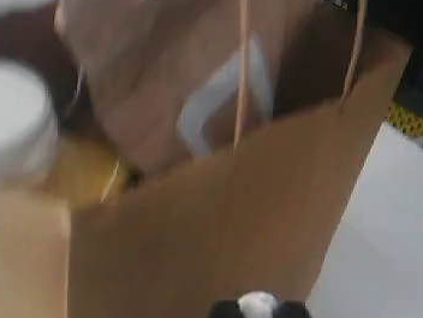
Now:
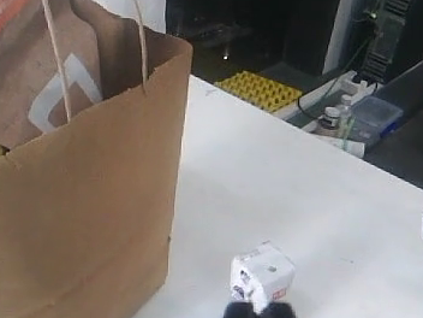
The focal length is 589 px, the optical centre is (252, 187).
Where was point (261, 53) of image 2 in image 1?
hidden
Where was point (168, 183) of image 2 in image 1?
[331, 238]
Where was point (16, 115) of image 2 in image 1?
[161, 118]
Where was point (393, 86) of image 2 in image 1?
out of view
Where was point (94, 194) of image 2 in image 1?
[245, 252]
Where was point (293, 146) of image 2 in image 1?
out of view
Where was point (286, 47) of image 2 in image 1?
[422, 74]
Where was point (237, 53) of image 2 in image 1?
hidden
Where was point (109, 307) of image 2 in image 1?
out of view
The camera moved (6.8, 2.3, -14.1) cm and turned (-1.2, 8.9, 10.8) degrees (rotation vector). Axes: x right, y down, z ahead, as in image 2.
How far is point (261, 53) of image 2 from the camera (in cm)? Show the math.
Same point in image 1: hidden, so can't triangulate
Depth ≈ 282.3 cm
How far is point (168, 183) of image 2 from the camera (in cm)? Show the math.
Same point in image 1: (331, 238)
Lens distortion: small
Corrected for the turn = (331, 238) rotated by (1.2, -8.9, -10.8) degrees = (246, 218)
Shift in x = 246 − 168 = 78 px
Pixels from centre = 246 − 252 = -6 px
Depth = (focal length × move right − pixels from centre × move ahead) / shift = (589 × 6.8 − (-6) × (-14.1)) / 78 = (4005.2 − 84.6) / 78 = 3920.6 / 78 = 50.3 cm
